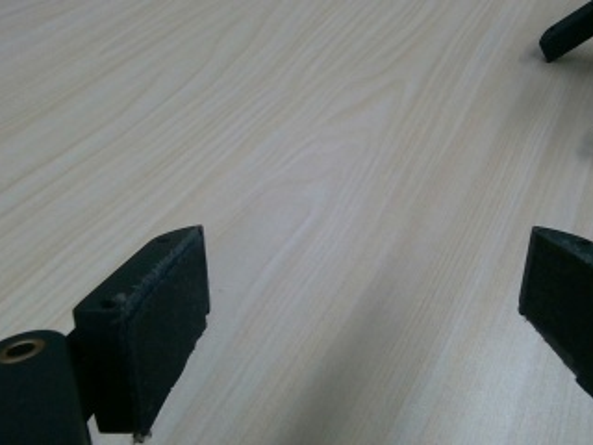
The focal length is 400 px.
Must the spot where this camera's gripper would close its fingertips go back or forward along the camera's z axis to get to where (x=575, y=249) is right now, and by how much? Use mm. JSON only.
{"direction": "back", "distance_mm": 35}

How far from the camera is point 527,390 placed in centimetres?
16.1

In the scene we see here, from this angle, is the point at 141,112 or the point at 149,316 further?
the point at 141,112

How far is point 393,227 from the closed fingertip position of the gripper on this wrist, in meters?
0.100

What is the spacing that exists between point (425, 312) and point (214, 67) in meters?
0.211

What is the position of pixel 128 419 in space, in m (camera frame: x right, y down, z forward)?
(-0.028, 0.033, 0.068)

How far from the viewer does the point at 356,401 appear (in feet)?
0.524

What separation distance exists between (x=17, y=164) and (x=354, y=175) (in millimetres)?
185

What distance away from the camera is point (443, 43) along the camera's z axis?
30.0cm

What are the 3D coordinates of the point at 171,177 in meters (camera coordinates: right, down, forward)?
(-0.068, -0.025, 0.224)

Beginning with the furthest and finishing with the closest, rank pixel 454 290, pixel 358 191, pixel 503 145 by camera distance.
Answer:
1. pixel 503 145
2. pixel 358 191
3. pixel 454 290

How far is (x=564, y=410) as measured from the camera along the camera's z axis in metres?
0.156

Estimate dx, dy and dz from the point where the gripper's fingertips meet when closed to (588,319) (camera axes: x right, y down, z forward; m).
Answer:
(0.036, 0.012, -0.039)

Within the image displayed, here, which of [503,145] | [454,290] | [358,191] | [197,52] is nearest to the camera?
[454,290]

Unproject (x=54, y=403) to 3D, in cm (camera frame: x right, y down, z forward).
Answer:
(-3.0, 2.3, 5.3)

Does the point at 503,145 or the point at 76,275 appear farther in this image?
the point at 503,145

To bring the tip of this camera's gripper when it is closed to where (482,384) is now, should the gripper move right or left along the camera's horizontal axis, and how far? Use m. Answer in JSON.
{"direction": "right", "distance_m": 0.059}

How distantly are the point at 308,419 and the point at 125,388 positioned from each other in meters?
0.108

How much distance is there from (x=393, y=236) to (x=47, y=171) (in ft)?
0.620

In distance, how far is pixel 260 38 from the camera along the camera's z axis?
11.74 inches

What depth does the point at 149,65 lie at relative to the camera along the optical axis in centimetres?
27.8

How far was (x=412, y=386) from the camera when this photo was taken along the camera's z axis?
16.2 cm

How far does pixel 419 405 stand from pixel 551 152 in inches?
6.99

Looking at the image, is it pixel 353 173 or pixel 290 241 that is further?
pixel 353 173

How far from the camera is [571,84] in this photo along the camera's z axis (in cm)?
27.4

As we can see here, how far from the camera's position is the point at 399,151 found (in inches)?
9.26

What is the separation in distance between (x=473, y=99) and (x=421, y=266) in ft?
0.459
